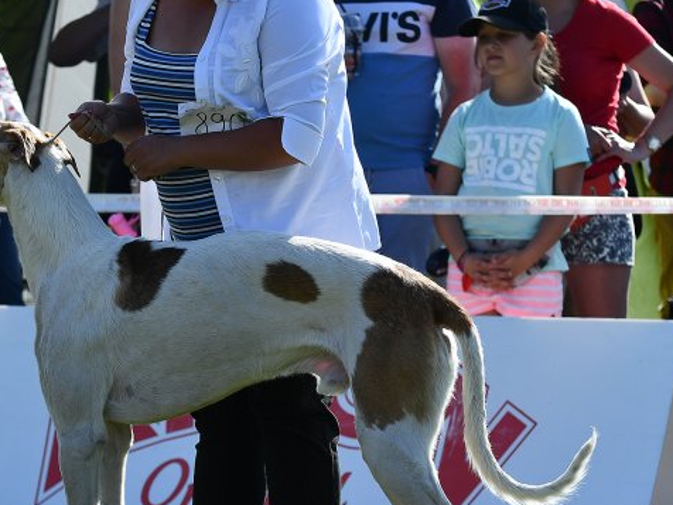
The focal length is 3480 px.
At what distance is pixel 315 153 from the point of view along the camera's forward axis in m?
8.16

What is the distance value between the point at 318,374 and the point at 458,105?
5363 mm

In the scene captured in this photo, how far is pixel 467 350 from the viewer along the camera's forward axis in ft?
26.7

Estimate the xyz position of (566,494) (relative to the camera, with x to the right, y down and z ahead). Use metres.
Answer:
(0.54, 0.57, 8.19)

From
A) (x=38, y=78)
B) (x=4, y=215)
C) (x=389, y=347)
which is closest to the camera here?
(x=389, y=347)

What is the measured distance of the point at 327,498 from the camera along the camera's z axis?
847 cm

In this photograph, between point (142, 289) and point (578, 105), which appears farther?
point (578, 105)

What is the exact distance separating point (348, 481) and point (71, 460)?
3.64 metres

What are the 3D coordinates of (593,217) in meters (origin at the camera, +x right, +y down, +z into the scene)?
(0.98, -0.13, 13.27)

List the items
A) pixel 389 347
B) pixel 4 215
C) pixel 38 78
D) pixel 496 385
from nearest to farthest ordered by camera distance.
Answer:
pixel 389 347, pixel 496 385, pixel 4 215, pixel 38 78

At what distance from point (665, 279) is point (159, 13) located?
7.90 meters

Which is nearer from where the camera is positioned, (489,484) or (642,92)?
(489,484)

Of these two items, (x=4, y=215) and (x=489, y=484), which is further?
(x=4, y=215)

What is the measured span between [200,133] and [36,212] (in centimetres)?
63

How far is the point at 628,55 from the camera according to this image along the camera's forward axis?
44.9ft

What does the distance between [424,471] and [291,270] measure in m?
0.55

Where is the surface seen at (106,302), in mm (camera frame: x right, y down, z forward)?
(-549, 118, 8317)

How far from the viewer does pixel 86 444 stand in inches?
329

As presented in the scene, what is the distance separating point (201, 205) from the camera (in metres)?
8.55

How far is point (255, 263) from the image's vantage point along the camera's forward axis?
8068 millimetres

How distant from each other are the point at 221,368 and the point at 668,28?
24.5ft

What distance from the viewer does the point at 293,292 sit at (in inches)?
315

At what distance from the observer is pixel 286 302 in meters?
8.03
